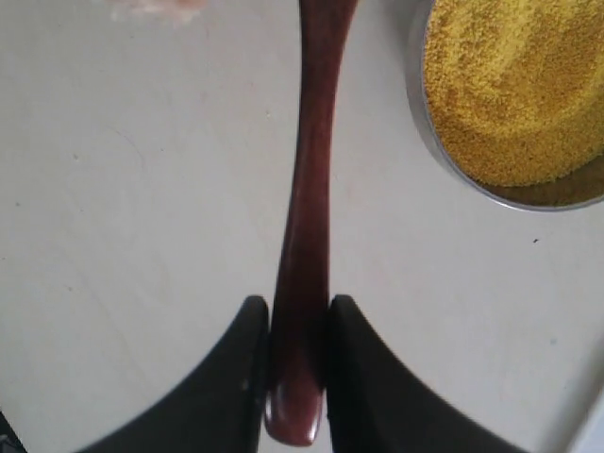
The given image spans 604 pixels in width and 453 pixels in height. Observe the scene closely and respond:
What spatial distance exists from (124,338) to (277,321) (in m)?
0.213

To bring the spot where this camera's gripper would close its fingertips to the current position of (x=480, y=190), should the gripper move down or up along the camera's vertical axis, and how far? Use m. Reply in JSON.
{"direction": "up", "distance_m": 0.039}

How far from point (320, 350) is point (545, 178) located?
192 mm

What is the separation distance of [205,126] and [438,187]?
14.2 cm

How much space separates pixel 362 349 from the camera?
89 mm

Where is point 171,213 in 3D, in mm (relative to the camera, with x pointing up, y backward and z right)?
(-4, -269, -74)

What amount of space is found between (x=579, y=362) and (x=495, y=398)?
63 millimetres

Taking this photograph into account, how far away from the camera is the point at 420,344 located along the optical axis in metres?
0.309

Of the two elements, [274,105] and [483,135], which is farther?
[274,105]

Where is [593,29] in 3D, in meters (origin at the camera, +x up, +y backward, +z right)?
(0.084, -0.222, 0.139)

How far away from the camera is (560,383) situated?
329mm

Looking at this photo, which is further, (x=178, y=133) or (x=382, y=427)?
(x=178, y=133)

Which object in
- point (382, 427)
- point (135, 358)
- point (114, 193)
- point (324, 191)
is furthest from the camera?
point (135, 358)

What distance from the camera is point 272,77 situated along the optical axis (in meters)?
0.256

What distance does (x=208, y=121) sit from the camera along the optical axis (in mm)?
258

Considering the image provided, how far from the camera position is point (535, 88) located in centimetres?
23.0

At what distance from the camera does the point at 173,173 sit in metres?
0.263

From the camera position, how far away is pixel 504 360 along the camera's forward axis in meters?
0.319

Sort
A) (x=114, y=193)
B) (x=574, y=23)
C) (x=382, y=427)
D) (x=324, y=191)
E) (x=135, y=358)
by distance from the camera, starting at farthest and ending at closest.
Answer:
(x=135, y=358)
(x=114, y=193)
(x=574, y=23)
(x=324, y=191)
(x=382, y=427)

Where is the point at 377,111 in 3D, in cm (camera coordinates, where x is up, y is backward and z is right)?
(5.4, -26.7, 4.4)

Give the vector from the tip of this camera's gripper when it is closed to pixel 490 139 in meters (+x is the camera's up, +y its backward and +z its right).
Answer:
(0.065, -0.109, 0.094)

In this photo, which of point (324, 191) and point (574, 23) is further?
point (574, 23)

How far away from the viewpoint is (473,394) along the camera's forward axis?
323mm

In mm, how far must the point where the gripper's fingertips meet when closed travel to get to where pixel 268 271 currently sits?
165

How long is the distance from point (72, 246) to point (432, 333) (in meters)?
0.229

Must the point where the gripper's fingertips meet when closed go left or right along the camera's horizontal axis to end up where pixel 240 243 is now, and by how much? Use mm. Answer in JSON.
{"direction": "left", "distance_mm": 35}

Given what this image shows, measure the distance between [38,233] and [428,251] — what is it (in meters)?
0.230
